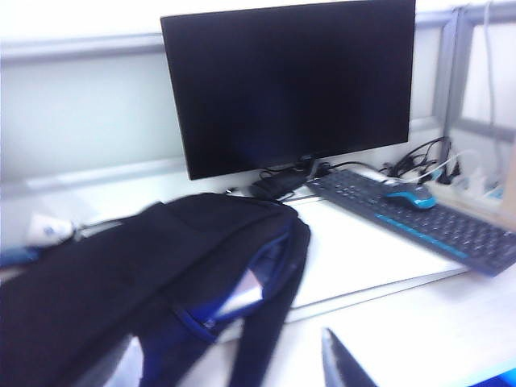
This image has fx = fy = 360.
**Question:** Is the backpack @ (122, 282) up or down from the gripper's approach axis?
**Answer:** down

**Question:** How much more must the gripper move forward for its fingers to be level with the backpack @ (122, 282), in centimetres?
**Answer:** 29.3 centimetres

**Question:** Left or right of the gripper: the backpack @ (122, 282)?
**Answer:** left

